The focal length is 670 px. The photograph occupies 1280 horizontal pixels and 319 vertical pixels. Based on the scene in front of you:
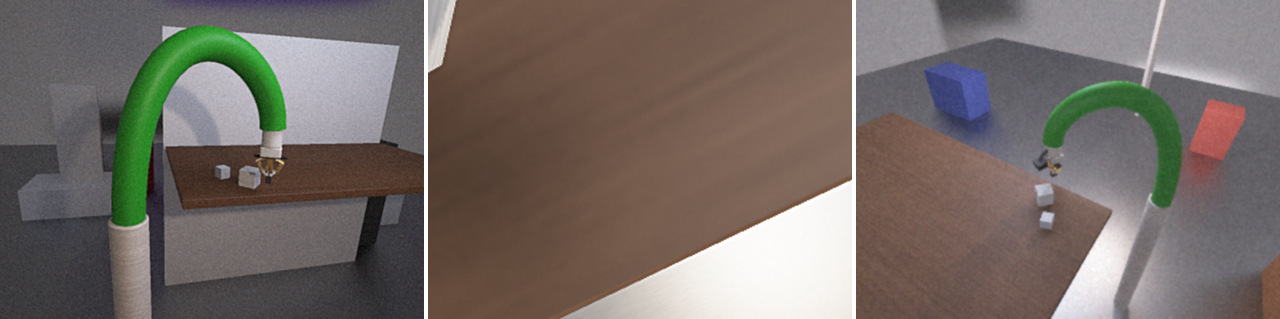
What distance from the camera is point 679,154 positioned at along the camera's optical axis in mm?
127

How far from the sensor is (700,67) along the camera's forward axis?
12.2 cm

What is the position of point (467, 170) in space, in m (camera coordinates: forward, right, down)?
(0.126, -0.033, 0.002)

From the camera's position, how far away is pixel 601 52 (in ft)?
0.40

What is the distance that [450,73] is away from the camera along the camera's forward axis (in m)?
0.12

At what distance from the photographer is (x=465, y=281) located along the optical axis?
13.3cm

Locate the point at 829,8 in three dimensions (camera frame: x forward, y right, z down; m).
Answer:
(0.120, 0.034, -0.027)

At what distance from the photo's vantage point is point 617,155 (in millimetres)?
127

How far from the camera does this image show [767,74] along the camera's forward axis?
0.404 feet

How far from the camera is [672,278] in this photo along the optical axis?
1.09 meters

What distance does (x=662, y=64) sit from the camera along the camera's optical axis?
122 millimetres
